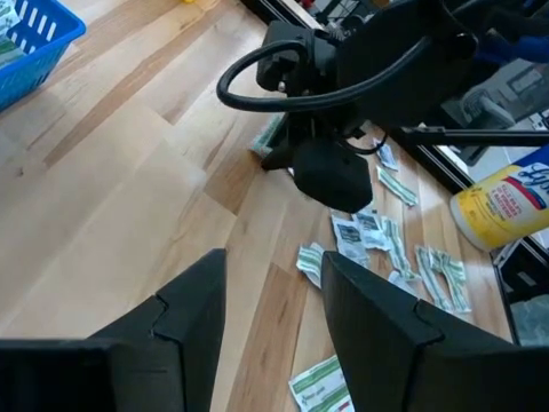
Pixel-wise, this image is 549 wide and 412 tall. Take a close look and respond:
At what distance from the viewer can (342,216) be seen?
17.00 inches

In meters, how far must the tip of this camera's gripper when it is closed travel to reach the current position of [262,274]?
0.20

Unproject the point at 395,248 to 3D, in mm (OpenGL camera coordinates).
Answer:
(147, -53, -469)

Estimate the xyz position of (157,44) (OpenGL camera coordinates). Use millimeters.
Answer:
(-124, 171, -382)

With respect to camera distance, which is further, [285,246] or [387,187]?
[387,187]

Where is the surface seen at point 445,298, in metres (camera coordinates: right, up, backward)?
(0.216, -0.117, -0.487)

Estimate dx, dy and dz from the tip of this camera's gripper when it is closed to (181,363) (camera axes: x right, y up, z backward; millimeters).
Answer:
(-15, -3, 57)

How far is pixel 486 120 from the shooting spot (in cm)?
222.5

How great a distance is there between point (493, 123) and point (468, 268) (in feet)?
6.44

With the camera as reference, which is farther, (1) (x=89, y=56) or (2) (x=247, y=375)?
(1) (x=89, y=56)

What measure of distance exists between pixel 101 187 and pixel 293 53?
17.9 cm

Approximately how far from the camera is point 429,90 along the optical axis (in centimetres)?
23.1

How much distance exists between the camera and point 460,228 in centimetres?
63.9

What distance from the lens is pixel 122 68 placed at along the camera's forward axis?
12.99 inches

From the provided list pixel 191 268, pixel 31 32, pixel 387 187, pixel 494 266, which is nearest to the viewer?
pixel 191 268

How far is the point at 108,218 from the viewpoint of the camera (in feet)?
0.81

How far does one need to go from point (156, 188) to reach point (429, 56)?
8.10 inches

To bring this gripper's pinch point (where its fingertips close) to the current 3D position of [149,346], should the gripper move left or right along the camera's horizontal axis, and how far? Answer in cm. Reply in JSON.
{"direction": "left", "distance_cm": 2.0}

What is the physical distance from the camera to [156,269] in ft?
0.82

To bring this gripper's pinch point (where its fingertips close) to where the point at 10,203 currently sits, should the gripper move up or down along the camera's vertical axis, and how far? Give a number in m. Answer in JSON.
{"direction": "up", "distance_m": 0.022}

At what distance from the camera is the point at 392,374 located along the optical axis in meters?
0.07

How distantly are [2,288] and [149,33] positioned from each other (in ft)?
0.98

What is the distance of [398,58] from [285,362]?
22.0cm

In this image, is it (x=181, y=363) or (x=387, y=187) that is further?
(x=387, y=187)

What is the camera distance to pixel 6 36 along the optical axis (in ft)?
0.79

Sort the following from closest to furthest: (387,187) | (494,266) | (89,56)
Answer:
(89,56)
(387,187)
(494,266)

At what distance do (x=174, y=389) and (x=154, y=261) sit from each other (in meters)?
0.21
